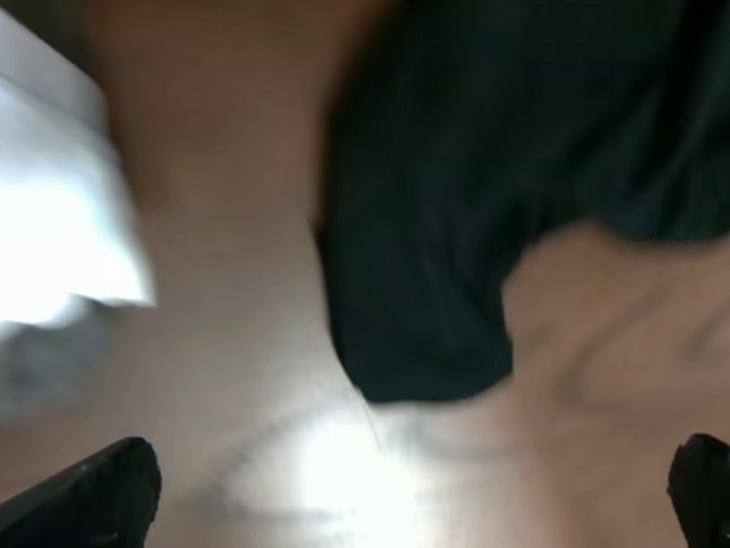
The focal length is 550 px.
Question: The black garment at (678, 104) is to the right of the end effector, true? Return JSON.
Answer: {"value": true}

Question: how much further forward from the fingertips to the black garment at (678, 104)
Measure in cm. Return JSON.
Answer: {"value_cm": 25.1}

